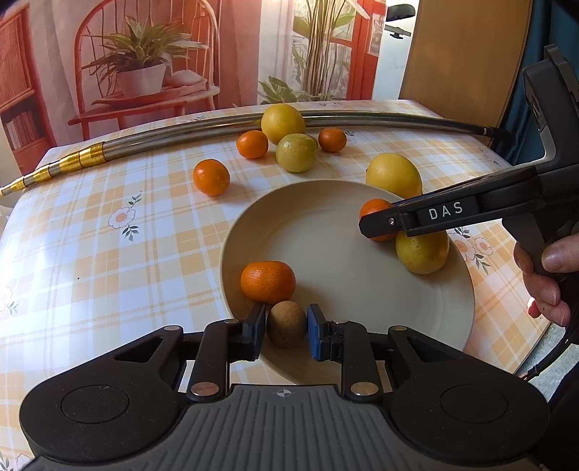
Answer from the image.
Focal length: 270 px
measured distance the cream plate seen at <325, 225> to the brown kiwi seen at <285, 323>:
5 in
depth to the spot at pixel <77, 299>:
7 in
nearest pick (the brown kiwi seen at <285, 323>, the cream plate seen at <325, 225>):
the brown kiwi
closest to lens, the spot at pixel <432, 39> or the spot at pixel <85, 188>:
the spot at pixel <85, 188>
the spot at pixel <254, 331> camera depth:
4 in
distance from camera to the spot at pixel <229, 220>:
10 in
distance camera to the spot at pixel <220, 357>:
3 in
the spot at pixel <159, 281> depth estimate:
8 in
